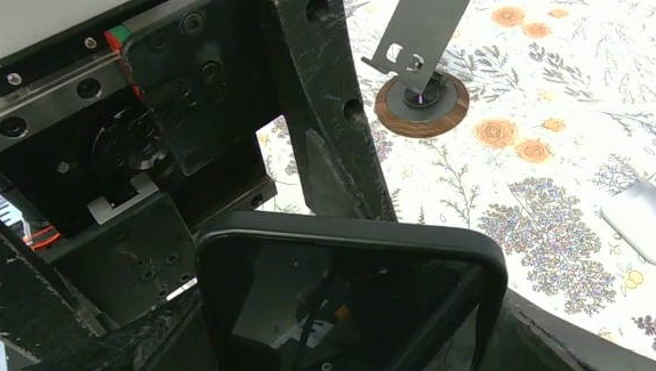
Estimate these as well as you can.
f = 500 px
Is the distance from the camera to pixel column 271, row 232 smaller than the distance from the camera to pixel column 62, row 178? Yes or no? yes
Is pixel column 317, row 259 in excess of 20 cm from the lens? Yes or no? no
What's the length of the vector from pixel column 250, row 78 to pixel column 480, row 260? 9.0 cm
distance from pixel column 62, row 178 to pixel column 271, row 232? 7.6 cm
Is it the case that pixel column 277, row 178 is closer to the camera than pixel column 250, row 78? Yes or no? no
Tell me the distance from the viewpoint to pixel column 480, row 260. 10.2 cm
